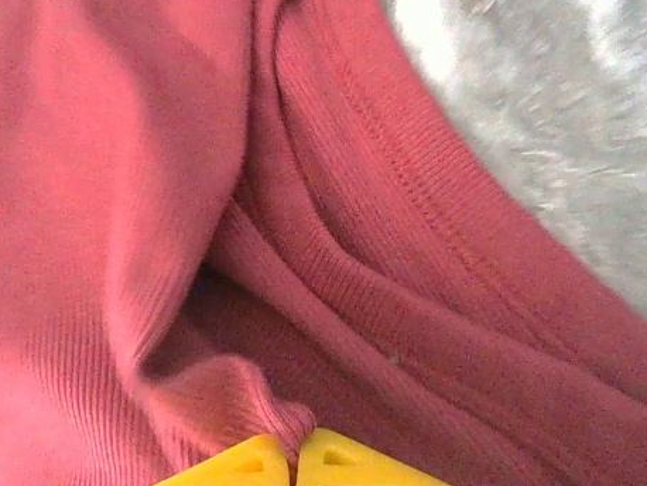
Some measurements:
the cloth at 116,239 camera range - 13.1 cm.
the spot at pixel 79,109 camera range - 15.6 cm.
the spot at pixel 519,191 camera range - 12.8 cm.
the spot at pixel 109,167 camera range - 14.9 cm.
